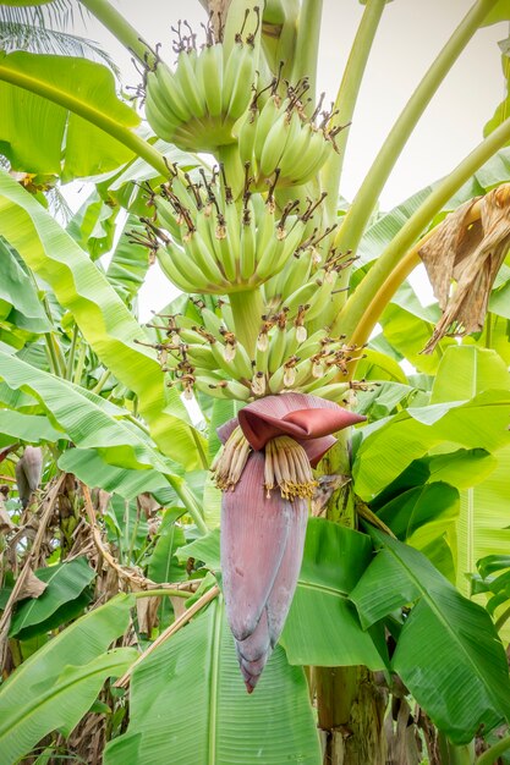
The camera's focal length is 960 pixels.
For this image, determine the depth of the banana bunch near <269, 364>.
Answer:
roughly 113 centimeters
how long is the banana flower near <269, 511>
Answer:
roughly 32 centimeters
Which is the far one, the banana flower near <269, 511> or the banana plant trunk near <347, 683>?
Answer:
the banana plant trunk
